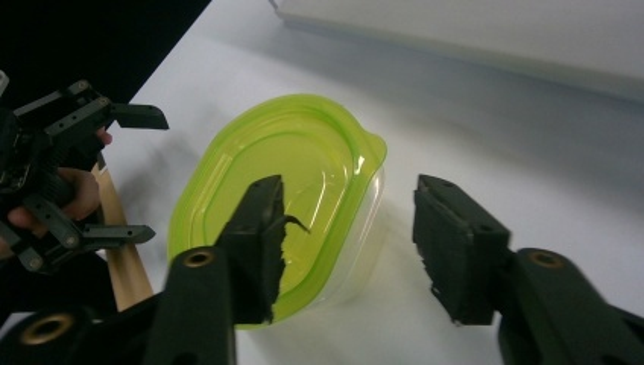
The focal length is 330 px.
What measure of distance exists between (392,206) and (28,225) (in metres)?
0.234

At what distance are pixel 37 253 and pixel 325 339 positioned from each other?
0.192 metres

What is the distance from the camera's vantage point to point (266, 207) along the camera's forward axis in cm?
8.5

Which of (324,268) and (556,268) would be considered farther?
(324,268)

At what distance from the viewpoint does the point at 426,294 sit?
14.8cm

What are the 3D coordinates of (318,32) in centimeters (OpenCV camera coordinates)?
(-0.3, -12.6, 27.8)

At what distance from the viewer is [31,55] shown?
0.699 meters

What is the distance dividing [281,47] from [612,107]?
245 mm

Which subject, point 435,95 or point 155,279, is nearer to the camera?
point 435,95

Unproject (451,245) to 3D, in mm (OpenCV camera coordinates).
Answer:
(30, 15, 76)

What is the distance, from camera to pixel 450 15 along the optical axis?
0.189 meters

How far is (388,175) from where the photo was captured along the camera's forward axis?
0.604 ft

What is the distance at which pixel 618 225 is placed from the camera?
0.122m

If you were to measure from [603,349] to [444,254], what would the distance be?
3.6 cm

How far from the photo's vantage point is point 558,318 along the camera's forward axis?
5.1 centimetres

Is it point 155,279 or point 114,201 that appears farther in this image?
point 114,201

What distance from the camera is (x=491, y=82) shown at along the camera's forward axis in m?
0.174

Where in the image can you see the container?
(307, 166)
